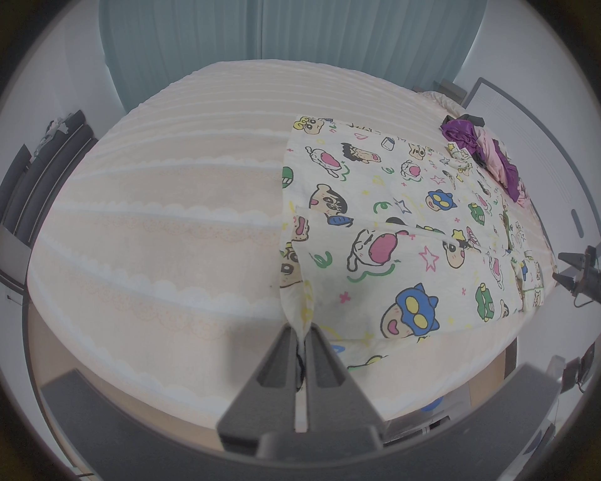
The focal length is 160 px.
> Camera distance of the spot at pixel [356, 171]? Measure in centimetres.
approx. 18.5 centimetres
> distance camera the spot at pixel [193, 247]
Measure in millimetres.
approx. 122 millimetres
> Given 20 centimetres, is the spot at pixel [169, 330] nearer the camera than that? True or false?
true
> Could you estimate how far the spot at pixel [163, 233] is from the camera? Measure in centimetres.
approx. 12.3 centimetres
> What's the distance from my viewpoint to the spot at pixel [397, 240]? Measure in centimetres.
approx. 12.5 centimetres
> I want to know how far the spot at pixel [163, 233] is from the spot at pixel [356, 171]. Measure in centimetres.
approx. 22.1 centimetres
